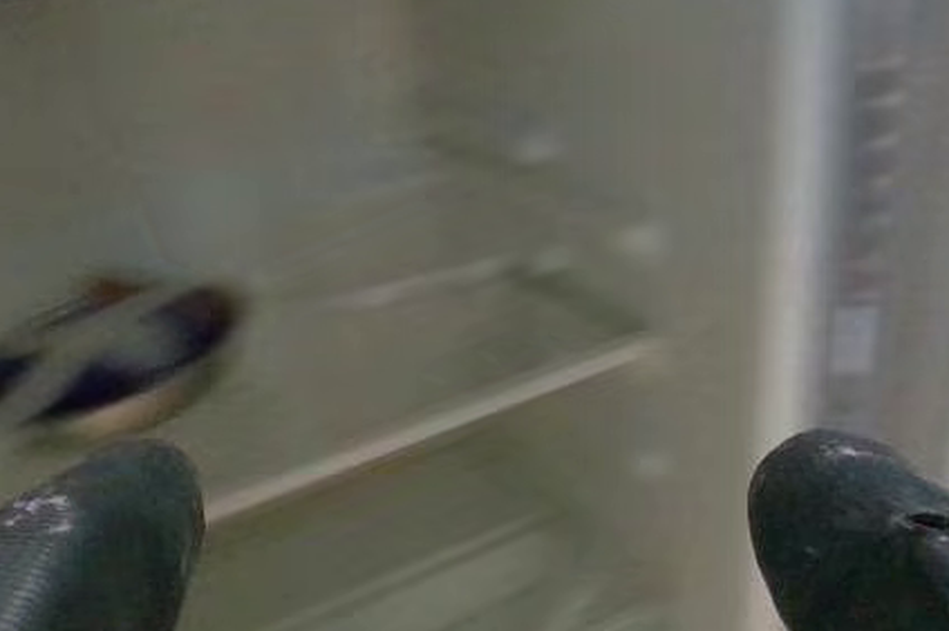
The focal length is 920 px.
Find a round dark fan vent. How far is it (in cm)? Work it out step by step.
Position in the image: (88, 352)
Edges: (7, 425), (229, 286)
Size in pixels = sqrt((229 - 7)**2 + (425 - 286)**2) = 262 px
Real size ~ 14.8 cm
Depth = focal length * real size / size in pixels = 920 * 14.8 / 262 = 52.0 cm
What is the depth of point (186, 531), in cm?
9.5
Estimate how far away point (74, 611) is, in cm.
6.9
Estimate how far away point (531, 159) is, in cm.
49.6
